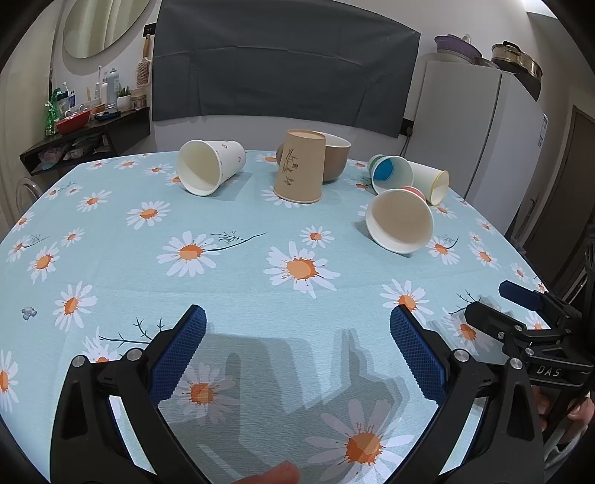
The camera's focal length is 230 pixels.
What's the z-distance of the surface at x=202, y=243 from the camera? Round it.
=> 21cm
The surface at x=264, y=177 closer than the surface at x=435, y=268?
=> No
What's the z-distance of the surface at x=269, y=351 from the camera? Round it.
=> 14cm
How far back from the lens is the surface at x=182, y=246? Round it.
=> 20cm
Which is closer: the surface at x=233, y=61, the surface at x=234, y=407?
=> The surface at x=234, y=407
